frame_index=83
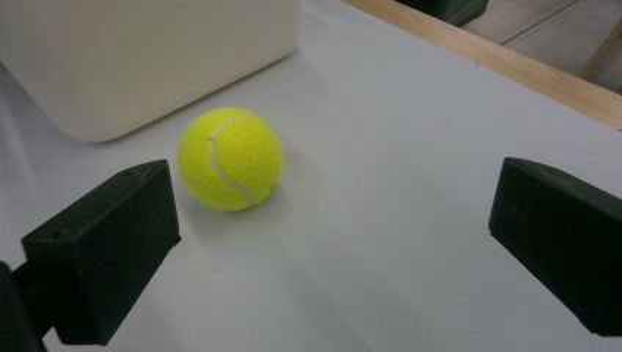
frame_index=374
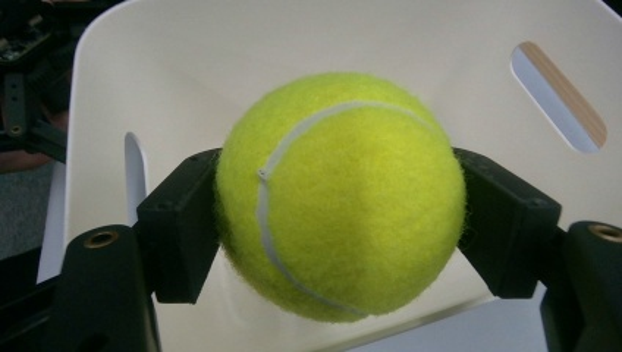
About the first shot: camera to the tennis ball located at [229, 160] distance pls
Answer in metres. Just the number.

0.181

